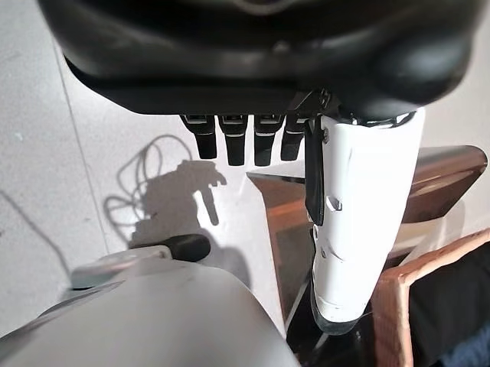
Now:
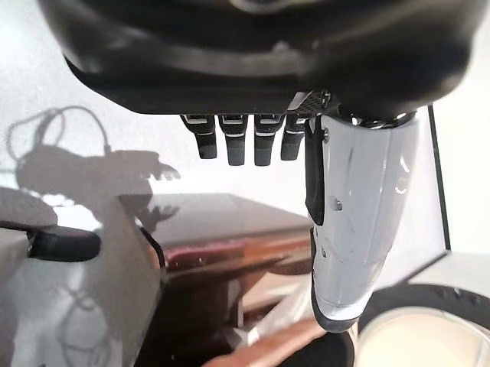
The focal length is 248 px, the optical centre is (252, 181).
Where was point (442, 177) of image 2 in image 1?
out of view
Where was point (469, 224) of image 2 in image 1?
out of view
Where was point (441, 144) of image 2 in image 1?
out of view
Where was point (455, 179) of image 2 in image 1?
out of view
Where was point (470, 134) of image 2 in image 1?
out of view
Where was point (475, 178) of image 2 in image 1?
out of view
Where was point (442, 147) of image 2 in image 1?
out of view
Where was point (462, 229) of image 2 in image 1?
out of view
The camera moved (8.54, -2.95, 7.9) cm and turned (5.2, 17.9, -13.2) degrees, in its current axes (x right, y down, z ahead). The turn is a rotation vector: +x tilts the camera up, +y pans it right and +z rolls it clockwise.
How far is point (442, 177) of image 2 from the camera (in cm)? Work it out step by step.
In image 1: out of view, so can't triangulate
Depth ≈ 155.9 cm
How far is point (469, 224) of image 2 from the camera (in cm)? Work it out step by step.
In image 1: out of view, so can't triangulate
Depth ≈ 151.9 cm
